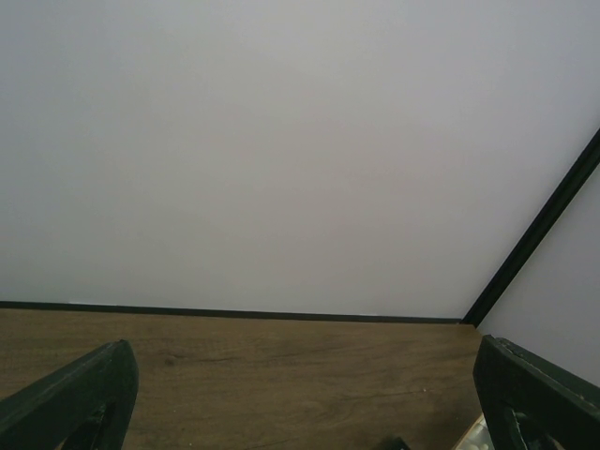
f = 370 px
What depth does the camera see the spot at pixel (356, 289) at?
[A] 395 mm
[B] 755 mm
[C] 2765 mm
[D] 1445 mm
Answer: [B]
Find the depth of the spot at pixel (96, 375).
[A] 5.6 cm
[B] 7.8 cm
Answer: [B]
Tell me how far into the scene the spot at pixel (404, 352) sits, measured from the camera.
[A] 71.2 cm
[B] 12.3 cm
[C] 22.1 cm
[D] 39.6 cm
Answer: [A]
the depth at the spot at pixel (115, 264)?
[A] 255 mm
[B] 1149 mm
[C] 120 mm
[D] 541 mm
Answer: [D]
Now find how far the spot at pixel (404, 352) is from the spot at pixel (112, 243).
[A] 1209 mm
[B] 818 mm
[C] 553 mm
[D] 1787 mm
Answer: [C]
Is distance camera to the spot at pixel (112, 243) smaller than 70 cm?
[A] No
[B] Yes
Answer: [B]
